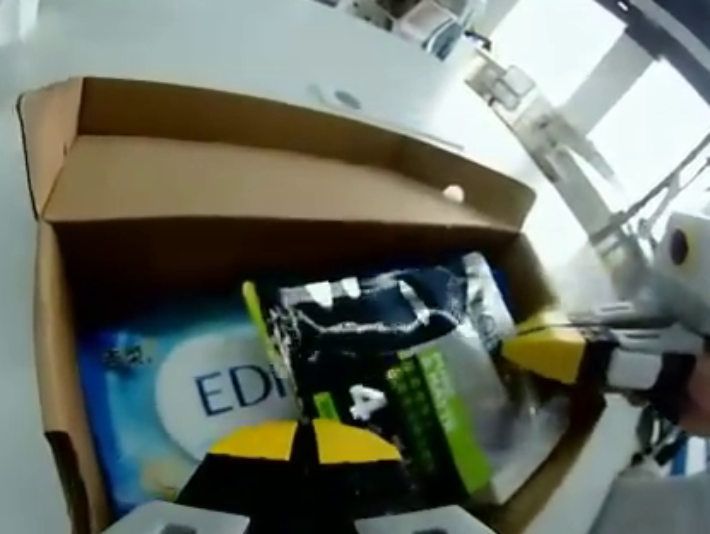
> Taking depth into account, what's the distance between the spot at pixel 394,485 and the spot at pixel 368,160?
30.5 cm
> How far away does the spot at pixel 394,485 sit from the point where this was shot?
7.3 cm
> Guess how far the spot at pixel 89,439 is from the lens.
8.9 cm
